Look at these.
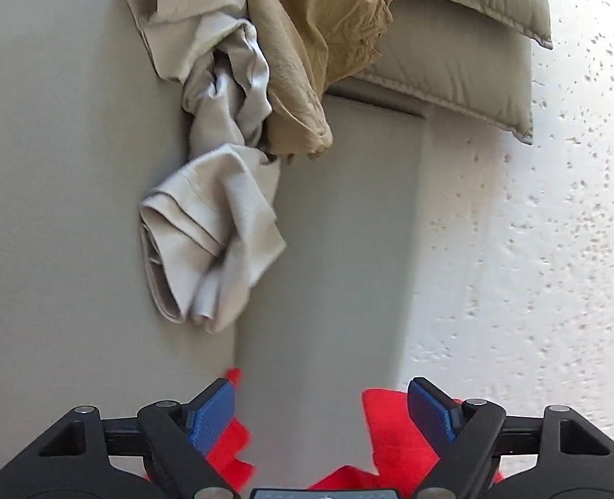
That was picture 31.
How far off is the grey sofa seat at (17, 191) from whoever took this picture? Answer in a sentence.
I'd say 0.122 m.
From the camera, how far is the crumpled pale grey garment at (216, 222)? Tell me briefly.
About 0.281 m from the camera.
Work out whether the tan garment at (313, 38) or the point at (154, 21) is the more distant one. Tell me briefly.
The tan garment at (313, 38).
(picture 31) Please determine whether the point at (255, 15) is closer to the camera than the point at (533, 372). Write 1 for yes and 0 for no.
1
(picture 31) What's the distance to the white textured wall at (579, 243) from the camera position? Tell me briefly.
Looks like 0.600 m.
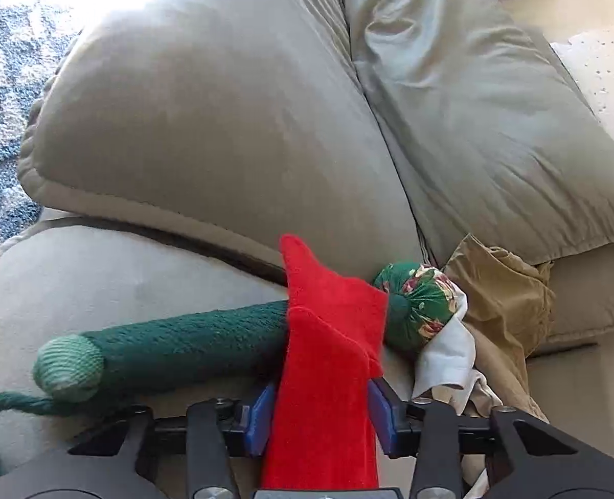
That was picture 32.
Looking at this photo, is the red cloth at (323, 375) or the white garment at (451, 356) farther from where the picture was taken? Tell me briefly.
the white garment
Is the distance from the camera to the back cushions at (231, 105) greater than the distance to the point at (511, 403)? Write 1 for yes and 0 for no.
0
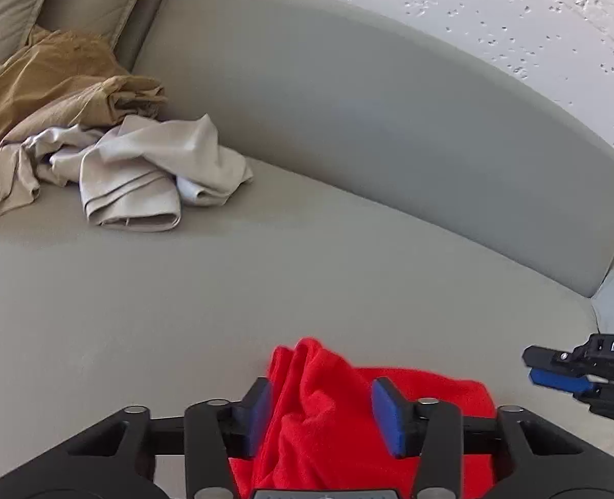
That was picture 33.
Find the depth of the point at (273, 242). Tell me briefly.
Estimated at 0.378 m.
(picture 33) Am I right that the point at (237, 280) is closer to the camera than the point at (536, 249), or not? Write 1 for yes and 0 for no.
1
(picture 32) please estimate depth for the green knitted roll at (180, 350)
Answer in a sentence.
The green knitted roll at (180, 350) sits about 0.114 m away.
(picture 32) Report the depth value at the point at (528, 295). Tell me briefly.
0.414 m.
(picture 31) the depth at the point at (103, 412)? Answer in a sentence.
The camera is 0.193 m from the point at (103, 412).
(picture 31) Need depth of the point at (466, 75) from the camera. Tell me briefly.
Looks like 0.459 m.
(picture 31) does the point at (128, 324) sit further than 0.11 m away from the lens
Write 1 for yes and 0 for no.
1
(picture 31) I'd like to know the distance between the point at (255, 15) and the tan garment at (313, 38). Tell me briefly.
Straight line: 0.088 m.
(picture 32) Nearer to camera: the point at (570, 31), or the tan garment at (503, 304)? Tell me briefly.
Going with the tan garment at (503, 304).
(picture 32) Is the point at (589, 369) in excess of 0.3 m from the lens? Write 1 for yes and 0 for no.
1
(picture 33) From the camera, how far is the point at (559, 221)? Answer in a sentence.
The point at (559, 221) sits about 0.502 m away.
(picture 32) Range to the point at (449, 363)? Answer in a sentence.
It's 0.266 m away.
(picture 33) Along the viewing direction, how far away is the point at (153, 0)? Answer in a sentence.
The depth is 0.508 m.
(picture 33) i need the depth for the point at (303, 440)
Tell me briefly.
Maybe 0.176 m.
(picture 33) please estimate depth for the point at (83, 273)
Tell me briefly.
Roughly 0.278 m from the viewpoint.
